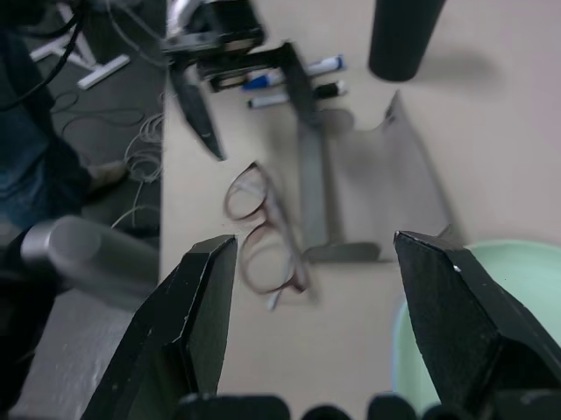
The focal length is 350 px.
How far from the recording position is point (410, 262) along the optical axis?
0.308ft

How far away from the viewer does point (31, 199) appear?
78.7 cm

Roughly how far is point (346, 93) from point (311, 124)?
9.6 centimetres

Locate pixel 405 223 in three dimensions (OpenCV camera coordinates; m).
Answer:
(0.095, 0.009, 0.255)

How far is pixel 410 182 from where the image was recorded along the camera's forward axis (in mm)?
267

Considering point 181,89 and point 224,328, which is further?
point 181,89

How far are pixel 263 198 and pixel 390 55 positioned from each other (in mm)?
206

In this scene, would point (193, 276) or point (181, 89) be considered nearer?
point (193, 276)

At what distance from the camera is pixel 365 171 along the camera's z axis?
0.932ft

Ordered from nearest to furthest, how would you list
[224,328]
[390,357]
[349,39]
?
[224,328]
[390,357]
[349,39]

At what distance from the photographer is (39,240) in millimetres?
385

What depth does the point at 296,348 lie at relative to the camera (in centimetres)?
21.5

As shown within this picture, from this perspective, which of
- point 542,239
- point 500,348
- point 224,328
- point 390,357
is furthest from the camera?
point 542,239

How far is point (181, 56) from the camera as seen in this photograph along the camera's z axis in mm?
227

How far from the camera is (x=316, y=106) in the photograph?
26.6cm

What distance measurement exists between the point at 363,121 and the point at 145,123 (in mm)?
1323

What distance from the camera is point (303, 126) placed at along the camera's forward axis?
0.285 meters

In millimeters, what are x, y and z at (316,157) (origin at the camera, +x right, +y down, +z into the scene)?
(30, -41, 265)

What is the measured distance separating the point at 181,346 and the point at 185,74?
210 mm

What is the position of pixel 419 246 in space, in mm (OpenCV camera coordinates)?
(37, 9, 89)

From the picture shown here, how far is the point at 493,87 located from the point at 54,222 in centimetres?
50.6

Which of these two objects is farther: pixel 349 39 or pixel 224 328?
pixel 349 39

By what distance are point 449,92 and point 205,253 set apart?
0.352 m
